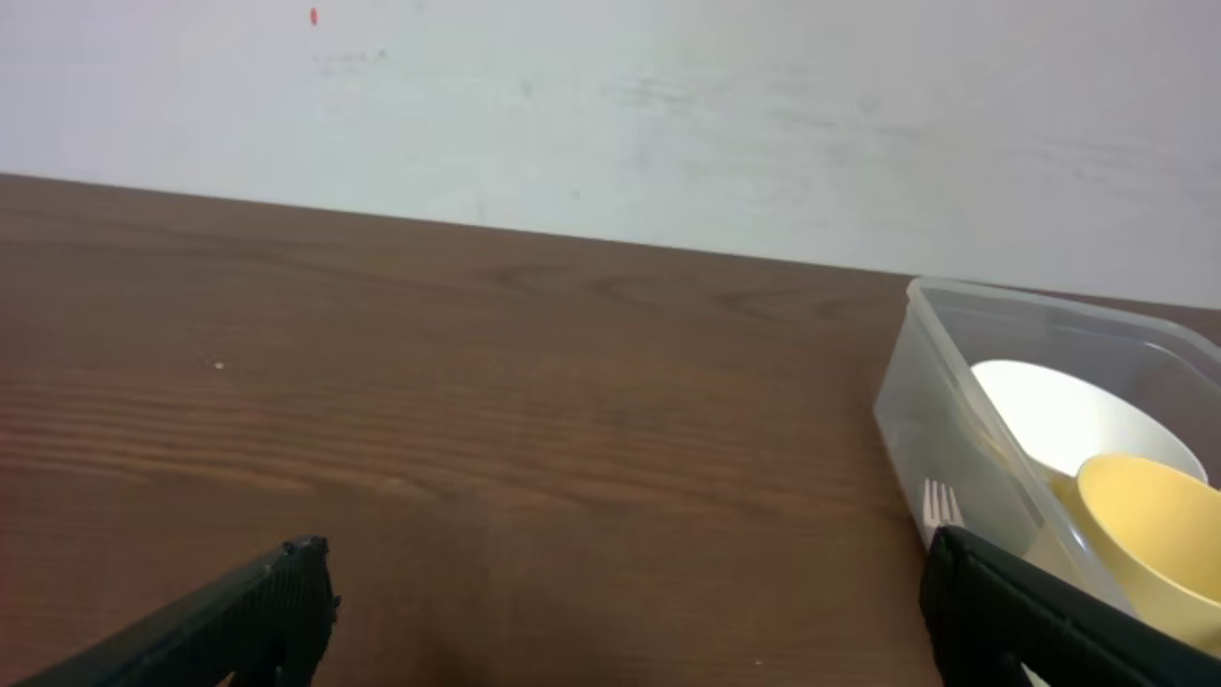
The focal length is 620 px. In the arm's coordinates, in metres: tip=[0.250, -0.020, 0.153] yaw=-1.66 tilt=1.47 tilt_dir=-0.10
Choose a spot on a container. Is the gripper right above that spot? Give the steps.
Container: pixel (1134, 353)
Going straight down, the gripper lands: below the image
Gap right in the image ≈ 0.351 m
Gap up in the image ≈ 0.270 m
Image right, in the arm's axes = (cos(yaw), sin(yaw)) = (cos(-1.66), sin(-1.66)) = (-0.089, -0.996)
Image up, in the arm's axes = (-sin(yaw), cos(yaw)) = (0.996, -0.089)
Move = gap right * image right + gap up * image up = 0.351 * (-0.089, -0.996) + 0.270 * (0.996, -0.089) = (0.238, -0.374) m
Target = tip + move = (0.250, -0.020) + (0.238, -0.374) = (0.488, -0.394) m
Length of the move = sqrt(0.238^2 + (-0.374)^2) = 0.443 m
Lined up (within 0.02 m)? 0.443 >= 0.02, so no
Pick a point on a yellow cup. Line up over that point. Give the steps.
Yellow cup: pixel (1141, 506)
Going straight down, the gripper lands: below the image
Gap right in the image ≈ 0.245 m
Gap up in the image ≈ 0.126 m
Image right, in the arm's axes = (cos(yaw), sin(yaw)) = (cos(-1.66), sin(-1.66)) = (-0.089, -0.996)
Image up, in the arm's axes = (-sin(yaw), cos(yaw)) = (0.996, -0.089)
Move = gap right * image right + gap up * image up = 0.245 * (-0.089, -0.996) + 0.126 * (0.996, -0.089) = (0.104, -0.255) m
Target = tip + move = (0.250, -0.020) + (0.104, -0.255) = (0.354, -0.275) m
Length of the move = sqrt(0.104^2 + (-0.255)^2) = 0.275 m
Already lined up (within 0.02 m)? 0.275 >= 0.02, so no
